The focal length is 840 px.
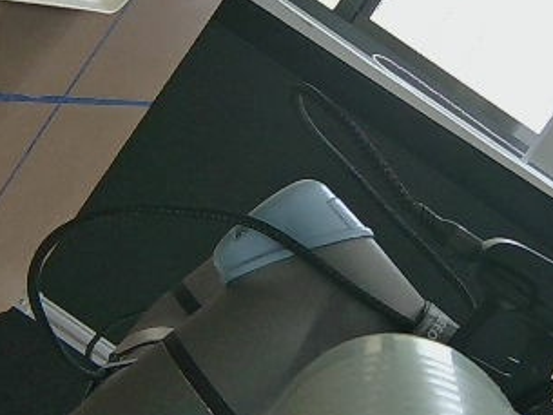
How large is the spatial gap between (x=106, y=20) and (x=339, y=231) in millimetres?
578

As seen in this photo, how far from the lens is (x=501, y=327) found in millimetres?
367

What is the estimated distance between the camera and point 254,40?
2197 mm

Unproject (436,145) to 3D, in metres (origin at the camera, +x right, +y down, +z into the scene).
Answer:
(0.424, -0.163, 2.213)

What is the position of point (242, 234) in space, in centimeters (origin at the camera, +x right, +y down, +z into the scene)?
(-1.9, 1.5, 48.7)

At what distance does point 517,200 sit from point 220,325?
1.882 metres

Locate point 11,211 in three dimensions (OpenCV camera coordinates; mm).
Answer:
(-336, 3, 1110)

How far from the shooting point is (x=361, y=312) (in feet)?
1.491

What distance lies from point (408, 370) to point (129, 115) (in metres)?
1.197

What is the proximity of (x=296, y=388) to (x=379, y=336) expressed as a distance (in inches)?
0.81

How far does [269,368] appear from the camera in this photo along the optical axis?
44.6 cm

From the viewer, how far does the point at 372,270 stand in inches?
18.29

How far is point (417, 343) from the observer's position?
0.586ft

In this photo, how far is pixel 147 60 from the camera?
1208 millimetres

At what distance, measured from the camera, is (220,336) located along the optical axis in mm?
454

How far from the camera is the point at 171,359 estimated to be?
453 mm
